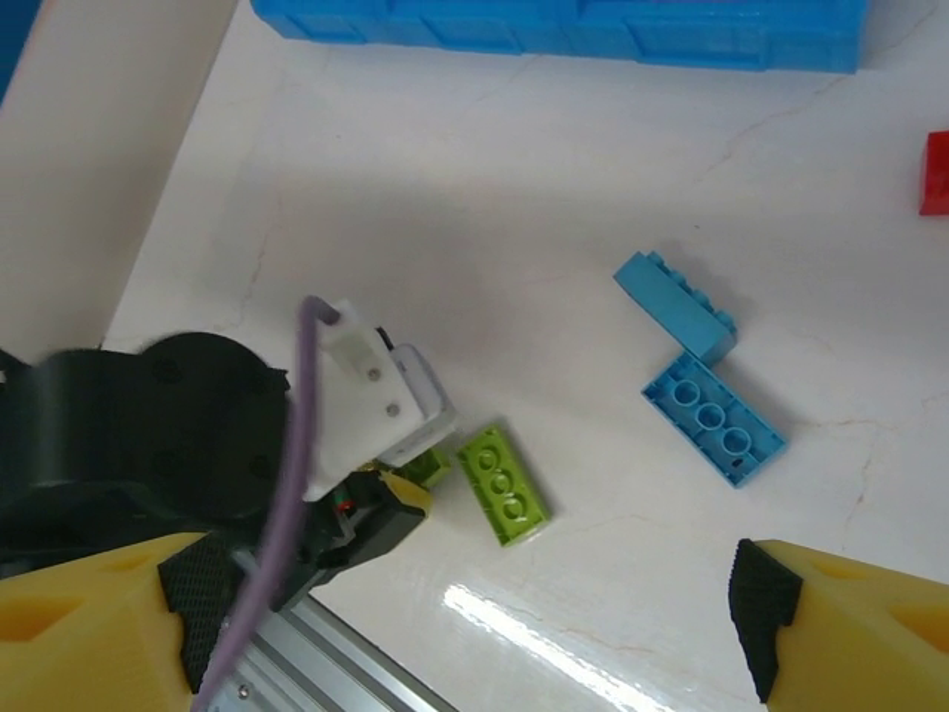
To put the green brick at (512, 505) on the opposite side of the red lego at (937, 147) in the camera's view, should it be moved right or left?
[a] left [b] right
b
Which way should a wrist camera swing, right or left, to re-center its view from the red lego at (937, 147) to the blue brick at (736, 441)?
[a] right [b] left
b
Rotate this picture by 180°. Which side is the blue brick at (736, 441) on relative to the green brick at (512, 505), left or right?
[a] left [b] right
a
